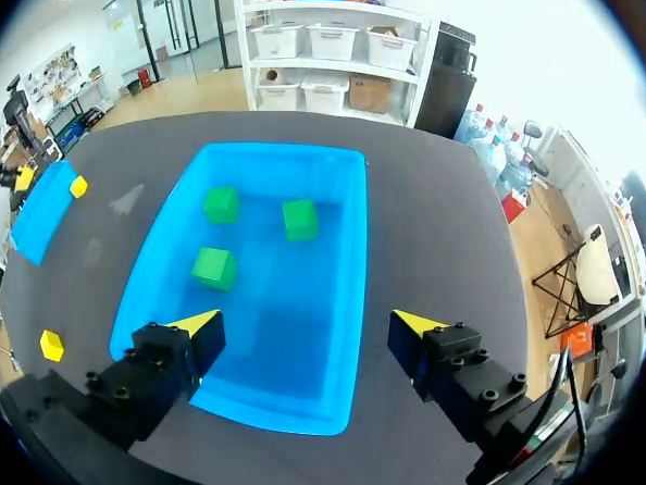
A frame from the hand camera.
what is distance of the point at column 190, row 238 to the camera
Round it. Reply in plain English. Answer: Estimated at 0.21 metres.
Along the viewing direction, how far away is the point at column 351, row 87? Round it. Reply in plain English. Answer: 1.25 metres, roughly.
I want to know how far the point at column 238, row 225 is from the point at column 190, row 238. Round it. Reply in plain English. Answer: I'd say 0.05 metres.
Please tell me the depth of the point at column 220, row 197 as seen from the camera. Round it. Reply in plain English. Answer: Looks like 0.22 metres.
